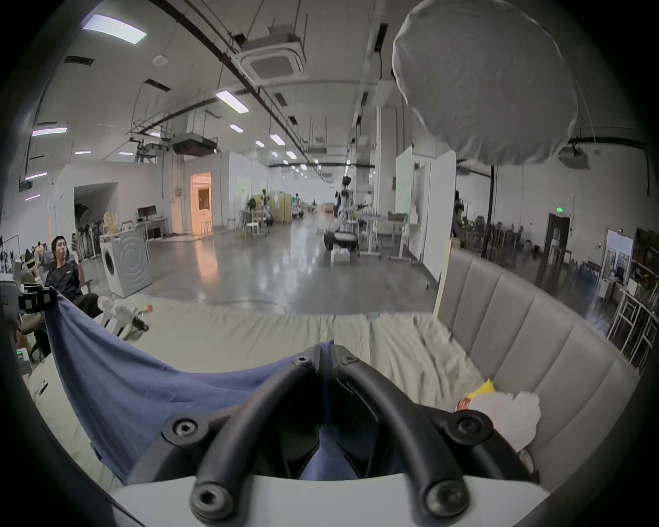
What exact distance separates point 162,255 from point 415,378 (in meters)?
5.302

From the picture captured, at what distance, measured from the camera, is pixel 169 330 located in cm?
67.4

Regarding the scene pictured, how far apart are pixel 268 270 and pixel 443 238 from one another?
2.534m

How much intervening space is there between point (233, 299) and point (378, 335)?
1.816 m

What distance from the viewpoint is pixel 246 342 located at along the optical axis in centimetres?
69.5

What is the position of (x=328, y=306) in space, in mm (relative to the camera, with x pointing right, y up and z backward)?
(-9, -433, -1945)

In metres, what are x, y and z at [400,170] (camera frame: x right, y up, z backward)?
(1.464, 1.949, -3.572)

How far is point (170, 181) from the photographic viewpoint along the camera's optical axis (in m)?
4.967

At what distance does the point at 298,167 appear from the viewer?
636.1 cm

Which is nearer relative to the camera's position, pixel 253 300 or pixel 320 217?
pixel 253 300

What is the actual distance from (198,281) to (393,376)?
2811 mm

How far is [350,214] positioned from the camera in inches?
153.11

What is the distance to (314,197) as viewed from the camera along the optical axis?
6591 mm

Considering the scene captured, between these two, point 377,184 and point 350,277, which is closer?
point 350,277

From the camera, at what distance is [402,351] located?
65.8 centimetres

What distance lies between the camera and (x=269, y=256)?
3.570 metres

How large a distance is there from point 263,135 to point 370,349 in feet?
25.506

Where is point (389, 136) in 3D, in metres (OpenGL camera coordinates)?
(1.687, 3.597, -4.588)

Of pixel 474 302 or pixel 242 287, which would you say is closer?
pixel 474 302

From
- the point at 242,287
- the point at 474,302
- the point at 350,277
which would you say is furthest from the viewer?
the point at 350,277

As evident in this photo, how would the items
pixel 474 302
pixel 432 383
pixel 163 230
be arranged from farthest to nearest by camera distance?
1. pixel 163 230
2. pixel 474 302
3. pixel 432 383

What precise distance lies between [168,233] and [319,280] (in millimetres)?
6467

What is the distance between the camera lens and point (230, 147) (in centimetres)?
586.1
